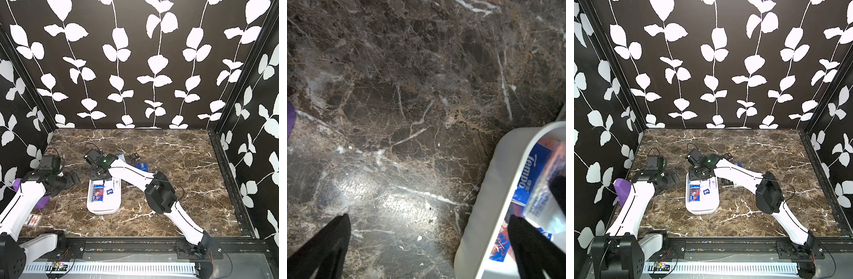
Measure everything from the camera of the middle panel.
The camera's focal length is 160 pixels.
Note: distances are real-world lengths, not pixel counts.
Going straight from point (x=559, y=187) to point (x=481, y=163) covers 8.5 cm.
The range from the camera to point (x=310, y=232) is 18.6 cm.
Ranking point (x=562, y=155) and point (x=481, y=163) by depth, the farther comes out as point (x=481, y=163).
